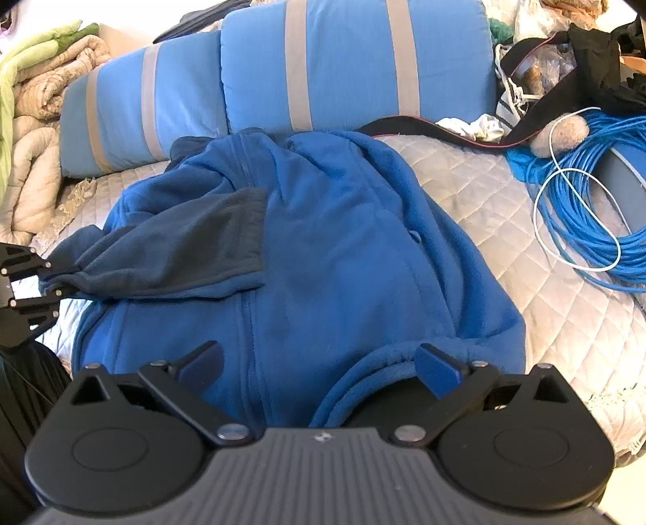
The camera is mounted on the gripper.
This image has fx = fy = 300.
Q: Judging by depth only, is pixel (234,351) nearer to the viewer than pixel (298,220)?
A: Yes
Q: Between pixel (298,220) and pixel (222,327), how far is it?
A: Best guess: 6.4 in.
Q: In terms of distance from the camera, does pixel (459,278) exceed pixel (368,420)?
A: Yes
